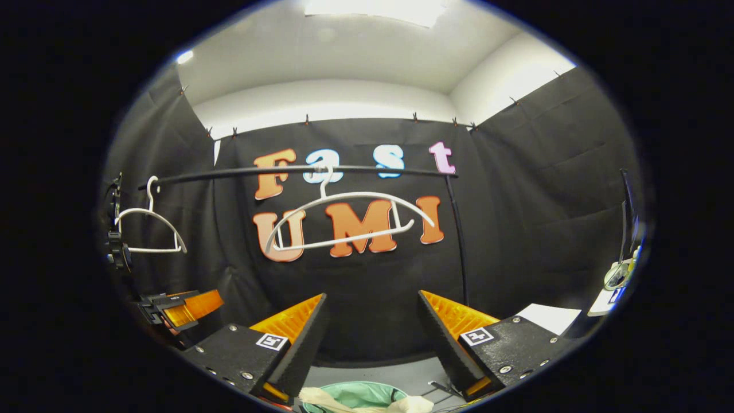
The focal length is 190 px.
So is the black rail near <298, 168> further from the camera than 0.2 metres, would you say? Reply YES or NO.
YES
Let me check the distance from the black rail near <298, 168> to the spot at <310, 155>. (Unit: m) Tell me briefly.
The distance separating the black rail near <298, 168> and the spot at <310, 155> is roughly 0.8 metres.
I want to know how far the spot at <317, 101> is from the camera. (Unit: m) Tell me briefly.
Looking through the camera, the spot at <317, 101> is about 1.8 metres away.
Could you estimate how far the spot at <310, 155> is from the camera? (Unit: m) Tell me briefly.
From the lens, the spot at <310, 155> is about 1.1 metres away.
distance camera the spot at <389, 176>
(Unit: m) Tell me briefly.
Looking through the camera, the spot at <389, 176> is about 1.1 metres away.
